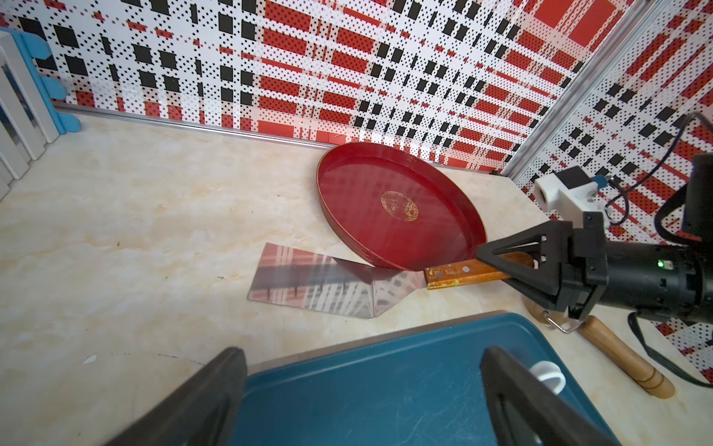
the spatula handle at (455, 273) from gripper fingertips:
8.5 inches
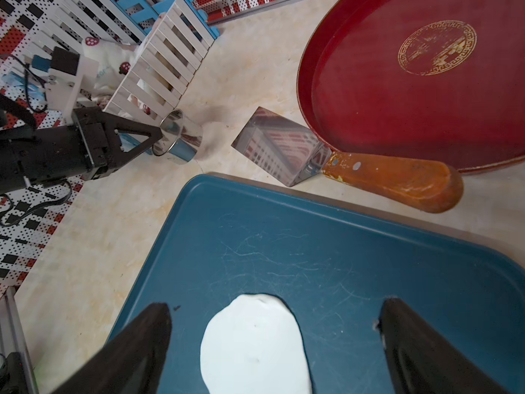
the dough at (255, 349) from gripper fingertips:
6.2 inches
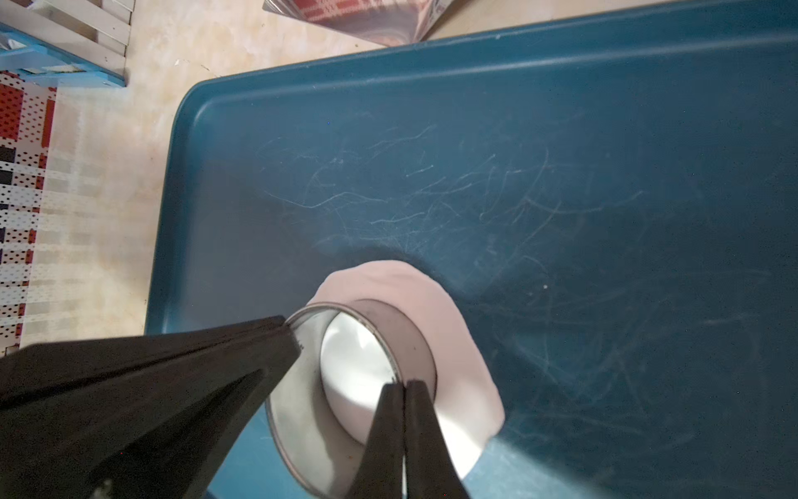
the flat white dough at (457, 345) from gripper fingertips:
1.3 inches
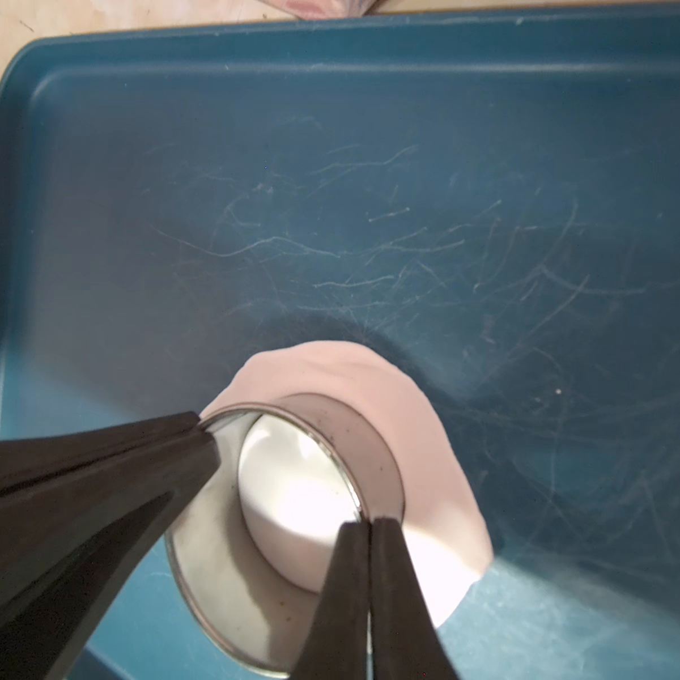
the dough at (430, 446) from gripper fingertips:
1.3 inches
